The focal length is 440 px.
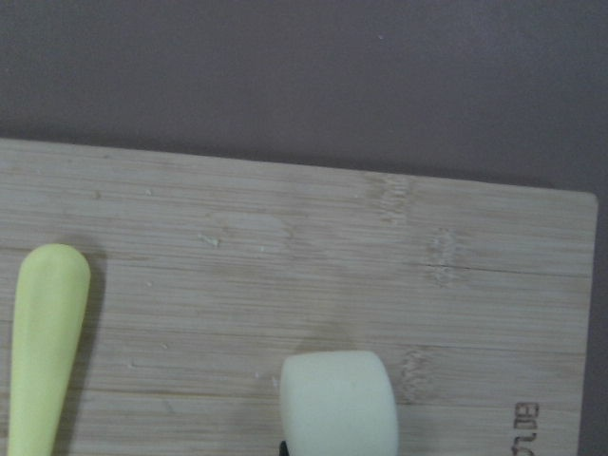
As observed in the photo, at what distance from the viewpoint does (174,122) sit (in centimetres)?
17.3

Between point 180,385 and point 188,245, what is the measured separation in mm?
50

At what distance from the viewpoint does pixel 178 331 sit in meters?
0.157

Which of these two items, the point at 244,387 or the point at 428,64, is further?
the point at 428,64

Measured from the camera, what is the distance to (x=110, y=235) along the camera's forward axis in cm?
15.5

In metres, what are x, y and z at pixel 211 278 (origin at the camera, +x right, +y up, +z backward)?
(-0.033, -0.017, -0.158)

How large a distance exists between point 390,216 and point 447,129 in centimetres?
5.0

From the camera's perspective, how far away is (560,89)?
19.0 centimetres

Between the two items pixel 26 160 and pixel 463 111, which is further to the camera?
pixel 463 111

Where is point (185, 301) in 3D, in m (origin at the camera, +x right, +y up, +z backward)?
(-0.042, -0.025, -0.157)

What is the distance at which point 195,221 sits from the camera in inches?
6.21

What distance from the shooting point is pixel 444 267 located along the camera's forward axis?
6.58 inches

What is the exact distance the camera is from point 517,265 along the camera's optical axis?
17.1 cm

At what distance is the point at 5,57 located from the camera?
166 mm

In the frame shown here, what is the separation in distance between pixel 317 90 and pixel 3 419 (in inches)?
6.51

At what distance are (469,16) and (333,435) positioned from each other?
6.74 inches

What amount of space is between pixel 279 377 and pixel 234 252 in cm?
4.8

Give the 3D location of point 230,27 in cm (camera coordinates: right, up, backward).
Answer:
(-2.9, 8.1, -17.5)

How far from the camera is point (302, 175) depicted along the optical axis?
162 mm

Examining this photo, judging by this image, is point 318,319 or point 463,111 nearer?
point 318,319

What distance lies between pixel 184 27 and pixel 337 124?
2.80 inches
